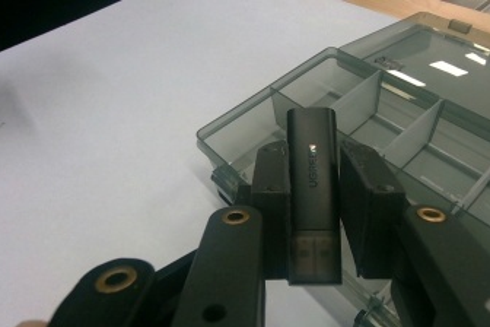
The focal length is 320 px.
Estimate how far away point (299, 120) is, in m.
0.107
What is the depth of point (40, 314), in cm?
18.6
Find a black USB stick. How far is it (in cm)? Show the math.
Location: (311, 124)
Endpoints: (313, 108), (315, 282)
Apparent size = sqrt((315 - 313)^2 + (282 - 108)^2) = 174 px
Actual size: about 5.6 cm
Distance from the camera = focal length * actual size / apparent size = 320 * 5.6 / 174 = 10.3 cm
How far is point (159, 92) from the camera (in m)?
0.306
